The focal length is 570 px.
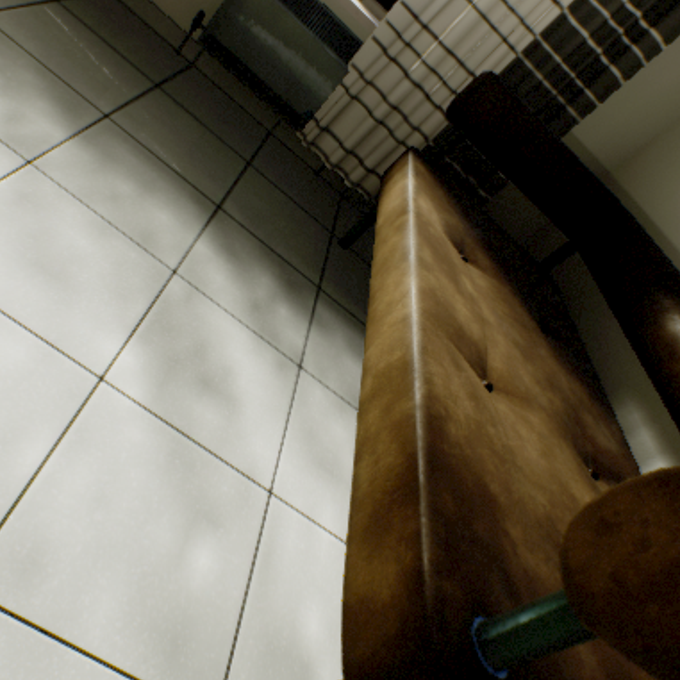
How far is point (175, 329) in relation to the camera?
1550 millimetres

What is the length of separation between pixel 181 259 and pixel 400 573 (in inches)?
48.0

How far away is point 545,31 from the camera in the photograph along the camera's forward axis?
238cm

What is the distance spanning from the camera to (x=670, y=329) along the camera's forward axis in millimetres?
1759

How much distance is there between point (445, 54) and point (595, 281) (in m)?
1.17

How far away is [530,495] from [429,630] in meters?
0.48

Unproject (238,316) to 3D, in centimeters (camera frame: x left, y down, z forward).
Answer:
(33, -8, 178)

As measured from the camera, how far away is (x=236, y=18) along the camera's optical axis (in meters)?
2.47

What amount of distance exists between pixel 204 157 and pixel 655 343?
1.73m

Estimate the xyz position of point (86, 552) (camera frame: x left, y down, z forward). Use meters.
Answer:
(0.47, 0.38, 1.05)

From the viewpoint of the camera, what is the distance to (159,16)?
8.47ft

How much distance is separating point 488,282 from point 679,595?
1407 mm

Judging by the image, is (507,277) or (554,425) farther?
(507,277)

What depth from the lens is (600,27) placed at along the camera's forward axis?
238 cm

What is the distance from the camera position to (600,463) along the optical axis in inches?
63.8

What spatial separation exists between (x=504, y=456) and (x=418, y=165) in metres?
1.38

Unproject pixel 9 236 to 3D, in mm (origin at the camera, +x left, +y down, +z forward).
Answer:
(806, -255, 1326)

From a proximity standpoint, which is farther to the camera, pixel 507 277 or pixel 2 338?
pixel 507 277

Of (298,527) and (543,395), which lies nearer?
(298,527)

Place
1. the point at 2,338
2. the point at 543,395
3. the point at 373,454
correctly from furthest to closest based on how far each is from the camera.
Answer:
1. the point at 543,395
2. the point at 2,338
3. the point at 373,454

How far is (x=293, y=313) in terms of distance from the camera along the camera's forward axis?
6.63 feet

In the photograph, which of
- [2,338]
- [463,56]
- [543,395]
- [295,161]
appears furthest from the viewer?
[295,161]

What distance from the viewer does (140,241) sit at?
1656mm
